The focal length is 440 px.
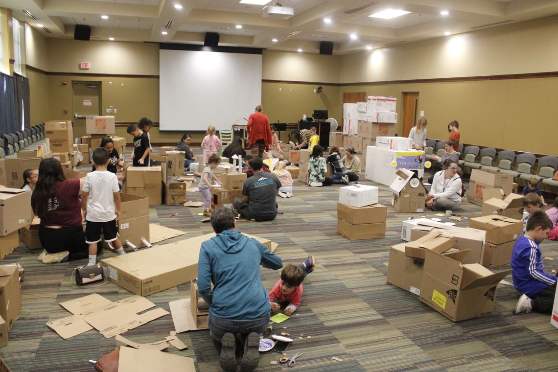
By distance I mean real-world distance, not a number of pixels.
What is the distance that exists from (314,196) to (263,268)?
162 inches

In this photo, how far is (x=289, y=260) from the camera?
16.5 feet

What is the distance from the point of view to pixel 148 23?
528 inches

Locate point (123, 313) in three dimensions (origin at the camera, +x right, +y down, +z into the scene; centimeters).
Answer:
(-129, 106, 360)

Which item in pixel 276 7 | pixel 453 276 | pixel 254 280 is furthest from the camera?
pixel 276 7

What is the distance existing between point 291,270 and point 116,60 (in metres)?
14.4

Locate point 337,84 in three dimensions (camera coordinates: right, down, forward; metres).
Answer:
(2.48, -4.32, 18.64)

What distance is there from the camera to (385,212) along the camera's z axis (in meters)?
5.91

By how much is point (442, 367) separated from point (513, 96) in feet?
29.7

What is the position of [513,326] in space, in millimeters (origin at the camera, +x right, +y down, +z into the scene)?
(1985, 1189, 3693)

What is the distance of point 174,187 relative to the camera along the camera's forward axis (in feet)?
24.5

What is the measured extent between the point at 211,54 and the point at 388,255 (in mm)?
12968

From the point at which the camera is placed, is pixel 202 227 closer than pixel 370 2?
Yes

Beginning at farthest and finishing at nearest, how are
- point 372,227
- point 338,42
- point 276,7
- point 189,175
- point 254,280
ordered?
point 338,42
point 189,175
point 276,7
point 372,227
point 254,280

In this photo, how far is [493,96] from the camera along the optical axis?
10.8 meters

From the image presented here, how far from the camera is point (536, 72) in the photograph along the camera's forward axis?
9.64 meters

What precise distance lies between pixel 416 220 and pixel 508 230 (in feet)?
3.50

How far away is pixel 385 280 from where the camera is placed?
180 inches

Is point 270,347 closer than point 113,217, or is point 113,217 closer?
point 270,347

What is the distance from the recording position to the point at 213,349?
3.17 metres

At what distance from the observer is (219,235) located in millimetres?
3016

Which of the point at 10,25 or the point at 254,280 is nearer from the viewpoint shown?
the point at 254,280

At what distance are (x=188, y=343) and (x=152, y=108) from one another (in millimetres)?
14277
